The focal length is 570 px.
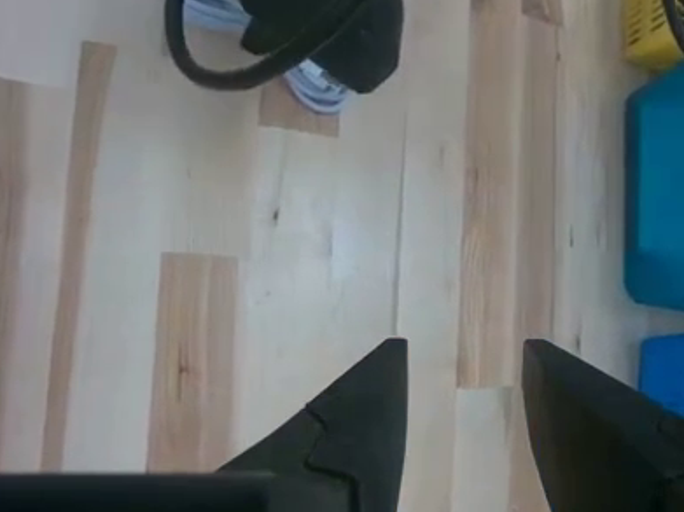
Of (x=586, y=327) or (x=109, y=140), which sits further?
(x=586, y=327)

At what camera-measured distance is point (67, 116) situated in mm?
289

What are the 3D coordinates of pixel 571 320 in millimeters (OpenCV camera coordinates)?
(165, 46, 391)

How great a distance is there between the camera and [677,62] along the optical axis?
0.39 metres

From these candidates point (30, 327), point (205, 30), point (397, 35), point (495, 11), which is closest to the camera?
point (397, 35)

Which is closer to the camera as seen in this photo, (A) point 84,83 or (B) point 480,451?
(A) point 84,83

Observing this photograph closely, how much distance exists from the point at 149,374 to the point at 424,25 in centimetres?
26.4

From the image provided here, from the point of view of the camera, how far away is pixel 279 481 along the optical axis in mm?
37

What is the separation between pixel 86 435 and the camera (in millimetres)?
281

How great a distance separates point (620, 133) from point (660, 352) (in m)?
0.17

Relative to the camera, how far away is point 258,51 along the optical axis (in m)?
0.31

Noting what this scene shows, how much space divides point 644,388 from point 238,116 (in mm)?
342

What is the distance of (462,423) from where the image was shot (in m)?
0.35

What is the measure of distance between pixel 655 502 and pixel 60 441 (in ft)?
0.92

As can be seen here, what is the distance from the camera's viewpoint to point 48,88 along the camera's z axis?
0.29m

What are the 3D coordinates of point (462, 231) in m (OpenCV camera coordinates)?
(0.079, -0.016, 0.364)

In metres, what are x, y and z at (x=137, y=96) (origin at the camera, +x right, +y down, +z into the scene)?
(-0.101, -0.080, 0.300)

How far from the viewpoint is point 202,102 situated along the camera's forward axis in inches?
12.27

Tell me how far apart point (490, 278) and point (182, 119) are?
20.8 centimetres

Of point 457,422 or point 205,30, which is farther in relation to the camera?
point 457,422

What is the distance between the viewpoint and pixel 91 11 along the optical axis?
29.6 cm

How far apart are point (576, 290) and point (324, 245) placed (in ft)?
0.63

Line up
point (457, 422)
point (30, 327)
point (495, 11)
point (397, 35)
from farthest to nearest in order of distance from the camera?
point (495, 11)
point (457, 422)
point (30, 327)
point (397, 35)
